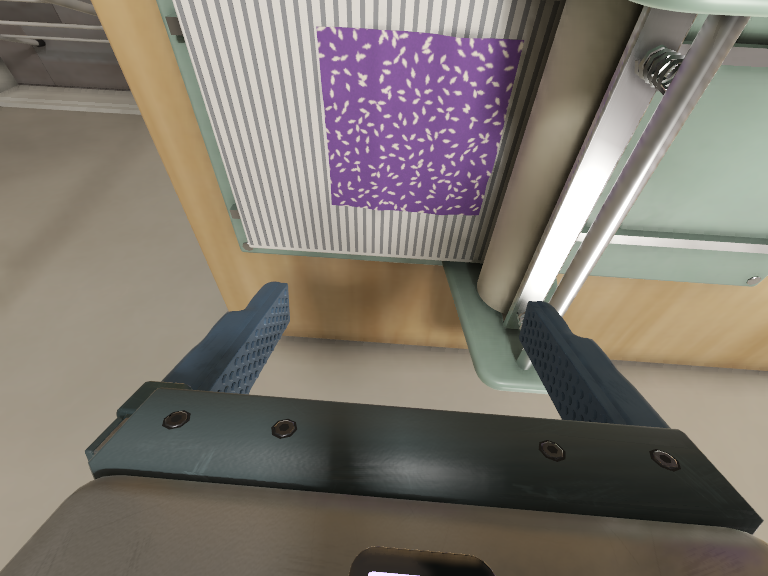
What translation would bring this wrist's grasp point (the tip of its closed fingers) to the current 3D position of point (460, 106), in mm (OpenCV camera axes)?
(43, -135, 83)

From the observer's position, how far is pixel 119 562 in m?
0.046

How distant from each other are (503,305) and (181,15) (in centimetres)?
30.6

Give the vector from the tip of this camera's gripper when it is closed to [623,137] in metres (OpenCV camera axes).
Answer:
(0.116, -0.089, 0.025)

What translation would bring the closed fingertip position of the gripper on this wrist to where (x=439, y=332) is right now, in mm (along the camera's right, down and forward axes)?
(69, 53, 350)

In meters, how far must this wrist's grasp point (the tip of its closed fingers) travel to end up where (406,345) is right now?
0.389

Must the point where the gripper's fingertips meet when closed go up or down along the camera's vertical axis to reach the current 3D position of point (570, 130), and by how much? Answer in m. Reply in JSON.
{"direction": "up", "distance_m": 0.099}

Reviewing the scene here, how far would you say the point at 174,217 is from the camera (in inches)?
29.24

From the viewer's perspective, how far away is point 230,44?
0.763ft

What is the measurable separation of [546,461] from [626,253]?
375 mm

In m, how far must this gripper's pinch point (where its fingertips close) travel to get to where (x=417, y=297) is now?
0.301

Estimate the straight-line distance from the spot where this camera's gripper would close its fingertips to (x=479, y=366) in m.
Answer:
0.150

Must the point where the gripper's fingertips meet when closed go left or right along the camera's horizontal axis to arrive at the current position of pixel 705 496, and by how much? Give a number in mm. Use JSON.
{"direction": "right", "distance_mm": 44}

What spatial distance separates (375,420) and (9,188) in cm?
112.6

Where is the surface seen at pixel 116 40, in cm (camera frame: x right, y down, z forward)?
(-20.4, -18.8, 27.4)

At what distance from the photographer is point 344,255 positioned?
0.391 metres

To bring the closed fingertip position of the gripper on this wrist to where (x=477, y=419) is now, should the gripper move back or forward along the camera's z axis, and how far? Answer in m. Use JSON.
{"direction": "back", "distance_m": 0.090}

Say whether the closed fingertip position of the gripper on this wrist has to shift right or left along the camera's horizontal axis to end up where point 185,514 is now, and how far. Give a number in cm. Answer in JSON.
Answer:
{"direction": "left", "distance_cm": 3.8}

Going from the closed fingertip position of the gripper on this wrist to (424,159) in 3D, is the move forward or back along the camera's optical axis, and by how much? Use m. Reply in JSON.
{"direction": "forward", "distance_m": 0.116}

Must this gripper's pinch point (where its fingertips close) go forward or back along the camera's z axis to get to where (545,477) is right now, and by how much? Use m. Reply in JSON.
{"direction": "back", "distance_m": 0.101}
